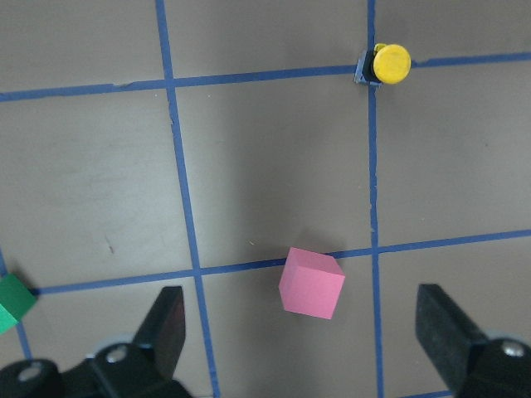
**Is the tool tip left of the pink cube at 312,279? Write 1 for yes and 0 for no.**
1

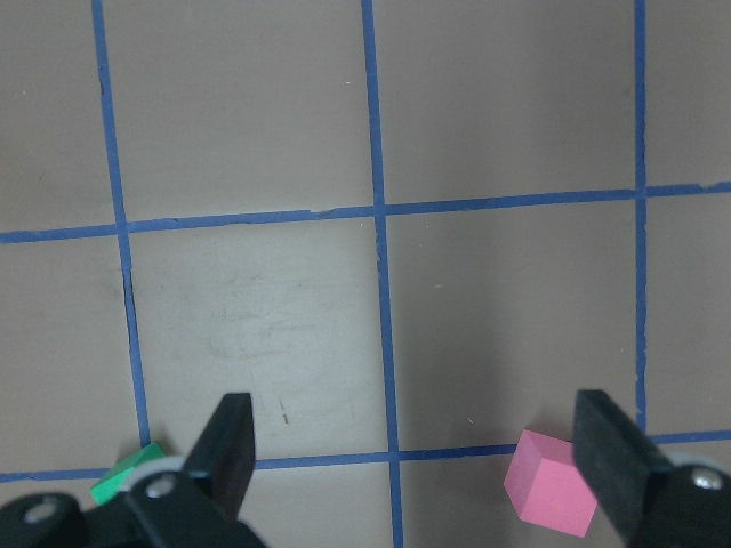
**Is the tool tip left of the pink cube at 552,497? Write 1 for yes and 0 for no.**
1

